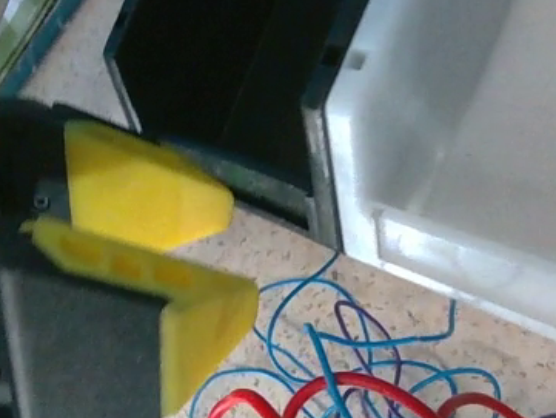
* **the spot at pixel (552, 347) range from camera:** 20.7 cm
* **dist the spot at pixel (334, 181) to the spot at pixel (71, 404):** 11.0 cm
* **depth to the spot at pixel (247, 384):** 27.1 cm
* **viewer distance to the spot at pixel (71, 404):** 14.0 cm
